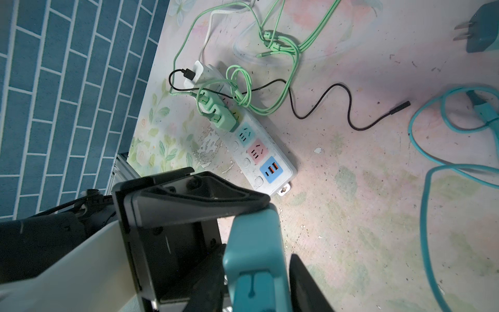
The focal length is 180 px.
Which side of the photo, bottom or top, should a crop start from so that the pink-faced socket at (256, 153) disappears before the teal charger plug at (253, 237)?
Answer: top
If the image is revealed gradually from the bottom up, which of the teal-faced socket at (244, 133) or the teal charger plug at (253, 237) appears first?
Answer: the teal charger plug
